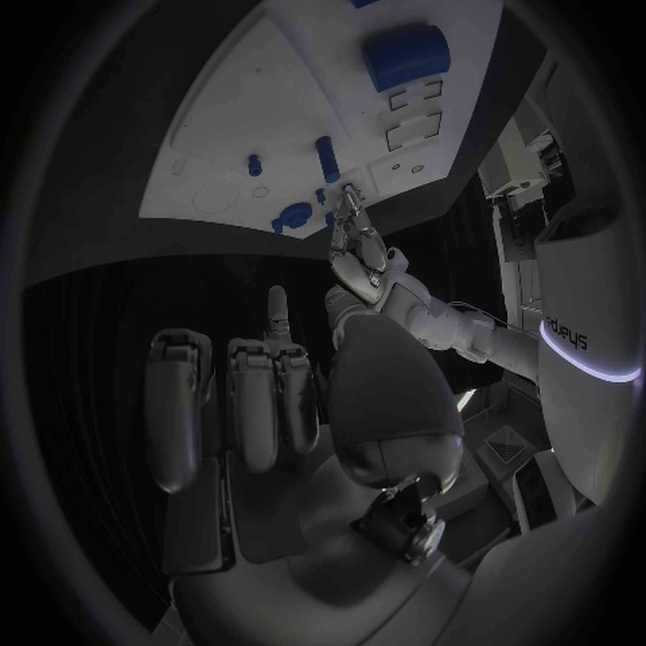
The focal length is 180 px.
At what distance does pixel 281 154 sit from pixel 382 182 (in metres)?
0.206

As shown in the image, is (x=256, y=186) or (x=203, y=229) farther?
(x=203, y=229)

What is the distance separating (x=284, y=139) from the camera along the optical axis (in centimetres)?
13.7

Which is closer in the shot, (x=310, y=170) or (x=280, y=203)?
(x=310, y=170)

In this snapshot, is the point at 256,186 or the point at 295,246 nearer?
the point at 256,186

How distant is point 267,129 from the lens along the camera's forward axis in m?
0.120

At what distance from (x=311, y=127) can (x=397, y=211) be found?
17.09 inches

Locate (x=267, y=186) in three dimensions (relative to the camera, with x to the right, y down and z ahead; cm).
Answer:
(-7.1, -15.1, 21.7)

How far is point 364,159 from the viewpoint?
8.51 inches

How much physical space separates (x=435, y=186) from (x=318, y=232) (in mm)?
321

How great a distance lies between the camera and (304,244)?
542 mm

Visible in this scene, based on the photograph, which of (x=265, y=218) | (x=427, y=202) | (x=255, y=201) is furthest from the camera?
(x=427, y=202)

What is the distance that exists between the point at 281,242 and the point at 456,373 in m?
1.386

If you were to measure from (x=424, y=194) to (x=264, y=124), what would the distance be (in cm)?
43.5

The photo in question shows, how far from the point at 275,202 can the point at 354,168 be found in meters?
0.132

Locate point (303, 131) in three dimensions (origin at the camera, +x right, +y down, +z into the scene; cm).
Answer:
(-1.4, -14.5, 13.4)

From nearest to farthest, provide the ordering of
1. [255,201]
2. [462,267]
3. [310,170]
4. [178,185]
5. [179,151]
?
1. [179,151]
2. [178,185]
3. [310,170]
4. [255,201]
5. [462,267]

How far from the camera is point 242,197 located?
219 millimetres

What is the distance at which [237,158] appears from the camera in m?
0.138

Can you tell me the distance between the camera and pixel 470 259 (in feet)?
3.330

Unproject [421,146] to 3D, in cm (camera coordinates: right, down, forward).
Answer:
(14.9, -20.5, 18.8)

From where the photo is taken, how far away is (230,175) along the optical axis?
170 millimetres

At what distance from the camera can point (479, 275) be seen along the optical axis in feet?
3.262
